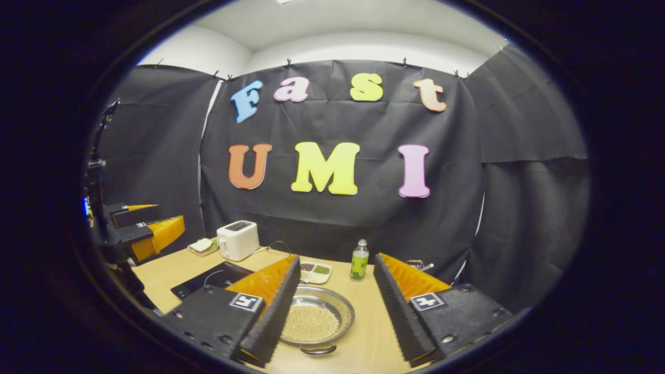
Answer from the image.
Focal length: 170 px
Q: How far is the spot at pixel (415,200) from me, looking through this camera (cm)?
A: It's 78.6 cm away.
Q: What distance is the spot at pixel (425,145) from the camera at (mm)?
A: Its depth is about 765 mm.
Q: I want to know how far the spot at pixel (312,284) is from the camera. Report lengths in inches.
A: Maybe 21.3 in.
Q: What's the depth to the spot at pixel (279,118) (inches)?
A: I'd estimate 35.0 in.
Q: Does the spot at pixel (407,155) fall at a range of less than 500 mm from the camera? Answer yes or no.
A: no
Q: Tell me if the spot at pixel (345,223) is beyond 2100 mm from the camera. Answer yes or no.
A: no
